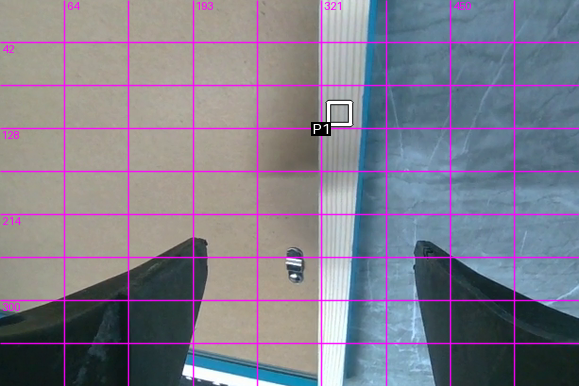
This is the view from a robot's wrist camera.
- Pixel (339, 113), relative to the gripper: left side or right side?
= right
